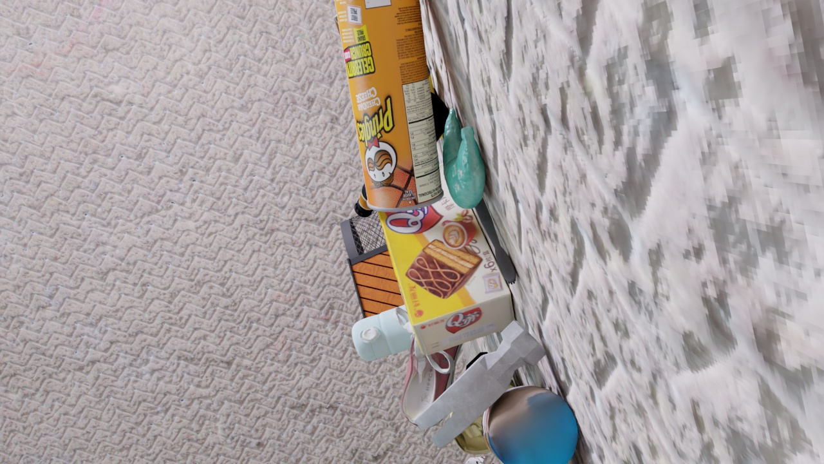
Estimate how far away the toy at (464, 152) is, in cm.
54.2
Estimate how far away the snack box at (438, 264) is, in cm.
69.8
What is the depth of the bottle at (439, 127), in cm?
66.4
